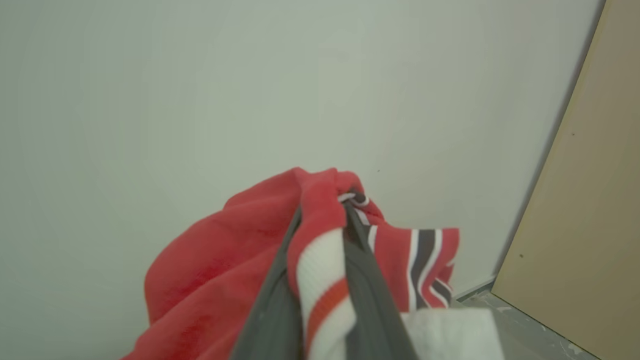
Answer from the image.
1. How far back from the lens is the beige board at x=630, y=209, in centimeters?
81.8 cm
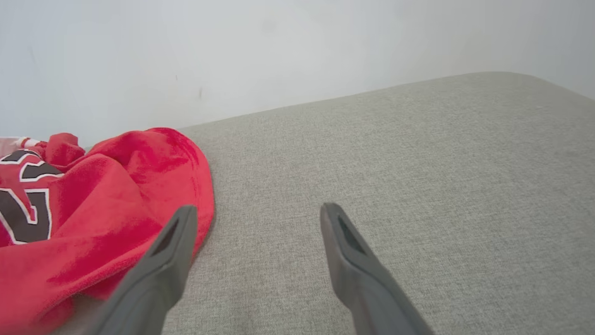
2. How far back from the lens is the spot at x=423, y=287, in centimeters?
16.4 cm
